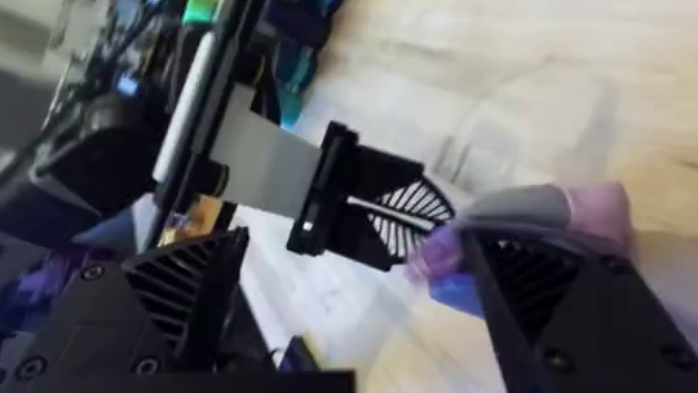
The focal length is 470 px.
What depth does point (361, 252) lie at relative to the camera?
356 millimetres

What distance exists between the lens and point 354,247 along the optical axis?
1.170 feet

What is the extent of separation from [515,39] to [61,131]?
1.383 feet

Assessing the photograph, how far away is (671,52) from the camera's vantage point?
350 millimetres

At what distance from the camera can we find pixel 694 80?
1.087ft

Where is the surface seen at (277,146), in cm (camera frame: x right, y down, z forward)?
(-4.6, -3.2, 30.5)

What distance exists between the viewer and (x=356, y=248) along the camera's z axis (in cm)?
35.6

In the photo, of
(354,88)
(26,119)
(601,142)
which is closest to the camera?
(601,142)

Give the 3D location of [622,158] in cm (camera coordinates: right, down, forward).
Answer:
(20.8, -2.9, 35.9)

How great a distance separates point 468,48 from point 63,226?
443mm

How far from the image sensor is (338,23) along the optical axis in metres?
0.865

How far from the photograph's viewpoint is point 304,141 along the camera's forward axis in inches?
12.85

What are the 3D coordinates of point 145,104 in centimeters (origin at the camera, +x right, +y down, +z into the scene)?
(-14.9, -6.8, 34.5)

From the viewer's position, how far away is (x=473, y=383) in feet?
1.366

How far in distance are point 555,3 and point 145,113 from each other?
38.5cm

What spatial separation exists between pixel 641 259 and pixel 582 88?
0.156 m

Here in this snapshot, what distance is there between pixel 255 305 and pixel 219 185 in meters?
0.594

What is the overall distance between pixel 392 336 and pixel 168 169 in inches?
13.73

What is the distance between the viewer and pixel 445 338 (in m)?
0.457

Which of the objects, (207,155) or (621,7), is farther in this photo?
(621,7)

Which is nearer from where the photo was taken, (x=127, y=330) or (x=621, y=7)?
(x=127, y=330)

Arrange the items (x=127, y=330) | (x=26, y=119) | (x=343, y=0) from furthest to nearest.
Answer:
(x=26, y=119) > (x=343, y=0) > (x=127, y=330)

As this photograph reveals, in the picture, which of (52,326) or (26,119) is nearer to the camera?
(52,326)
